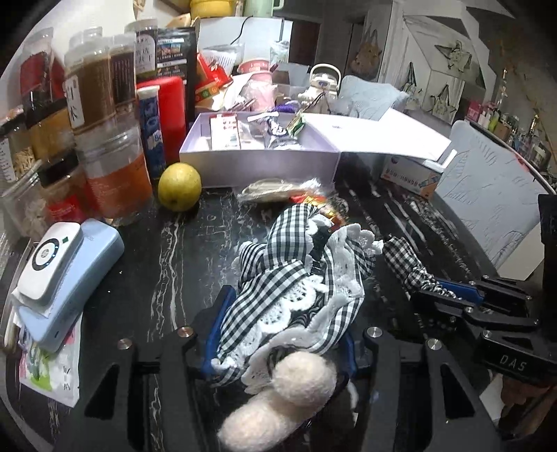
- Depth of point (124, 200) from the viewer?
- Approximately 7.9 inches.
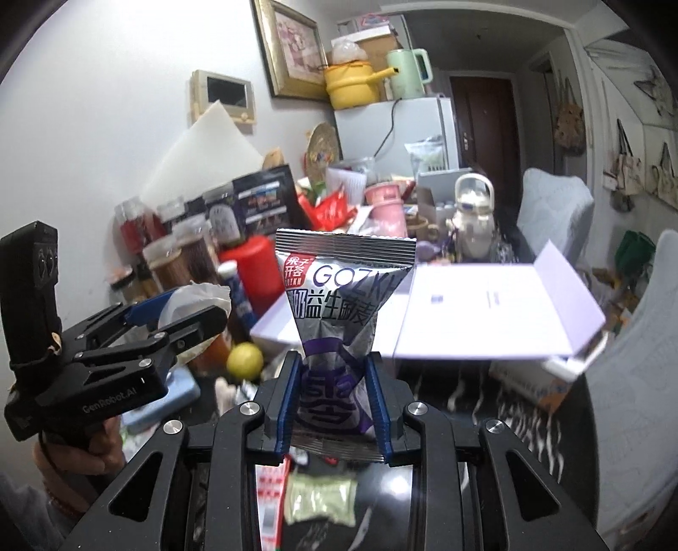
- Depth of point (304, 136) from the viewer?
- Approximately 36.9 inches.
